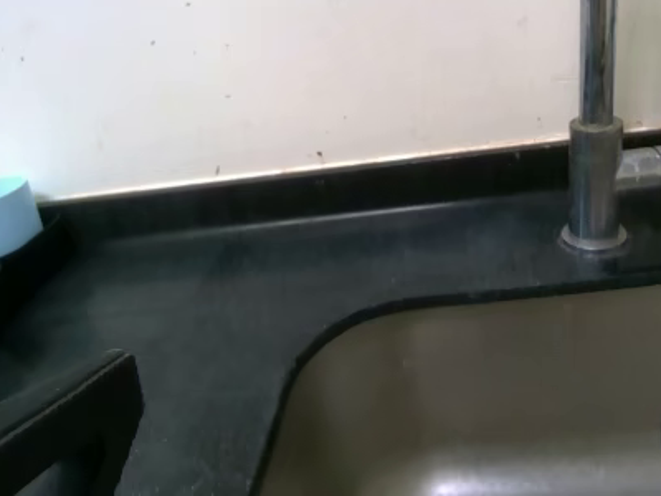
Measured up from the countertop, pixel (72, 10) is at 0.217 metres.
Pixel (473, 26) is 0.159 metres above the countertop.
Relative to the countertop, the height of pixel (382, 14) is 0.179 metres.
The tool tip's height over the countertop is 0.167 metres.
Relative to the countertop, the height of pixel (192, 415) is 0.000 metres.
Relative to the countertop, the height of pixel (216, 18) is 0.194 metres.
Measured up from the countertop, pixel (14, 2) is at 0.229 metres.
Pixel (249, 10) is 0.197 metres above the countertop.
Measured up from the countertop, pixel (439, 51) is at 0.142 metres.
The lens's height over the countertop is 0.242 metres.
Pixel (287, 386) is 0.000 metres above the countertop.
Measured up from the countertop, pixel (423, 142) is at 0.061 metres.
